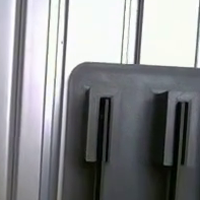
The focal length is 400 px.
Operator: In this image, is pixel <37, 120> over 380 mm away from the camera? (yes/no)
Robot: No
Operator: In this image, is pixel <107, 121> over 100 mm away from the camera? (yes/no)
Robot: Yes
Operator: In this image, is pixel <22, 171> over 100 mm away from the camera? (yes/no)
Robot: Yes
